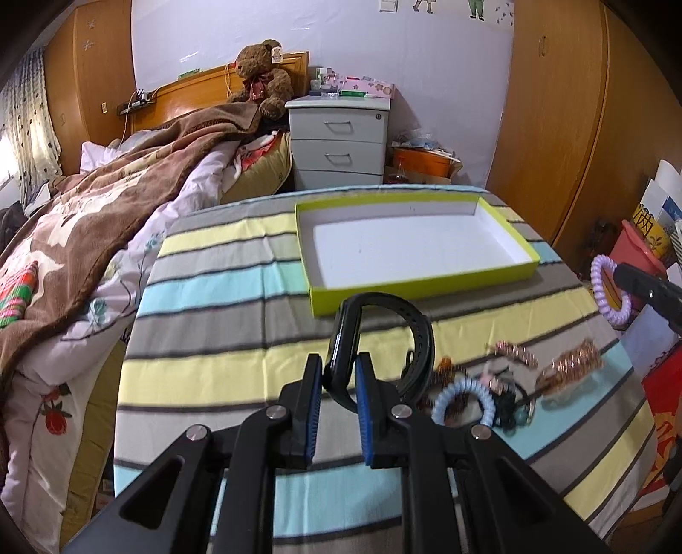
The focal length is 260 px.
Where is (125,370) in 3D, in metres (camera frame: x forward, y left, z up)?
(0.182, 0.202, -0.074)

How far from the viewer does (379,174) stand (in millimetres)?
984

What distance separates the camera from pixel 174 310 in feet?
0.764

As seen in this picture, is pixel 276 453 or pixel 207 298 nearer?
pixel 276 453

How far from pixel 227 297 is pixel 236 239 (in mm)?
99

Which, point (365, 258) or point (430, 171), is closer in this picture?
point (365, 258)

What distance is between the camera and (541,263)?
0.951ft

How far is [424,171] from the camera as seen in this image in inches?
44.40

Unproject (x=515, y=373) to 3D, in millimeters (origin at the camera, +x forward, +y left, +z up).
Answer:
(188, -160, -72)

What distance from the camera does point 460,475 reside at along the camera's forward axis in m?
0.056

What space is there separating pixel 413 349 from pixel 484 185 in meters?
1.531

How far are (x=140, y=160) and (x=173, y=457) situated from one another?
1221mm

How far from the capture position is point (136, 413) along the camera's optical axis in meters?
0.157

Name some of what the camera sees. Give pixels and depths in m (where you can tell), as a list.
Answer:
- green-edged box [422,286]: 0.226 m
- black wristband [375,341]: 0.214 m
- blue coil hair tie [465,394]
- striped cloth [205,298]: 0.244 m

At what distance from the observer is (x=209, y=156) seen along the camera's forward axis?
2.121 feet

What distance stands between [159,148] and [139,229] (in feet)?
2.184

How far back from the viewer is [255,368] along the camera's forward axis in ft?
0.643

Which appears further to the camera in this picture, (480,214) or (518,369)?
(480,214)
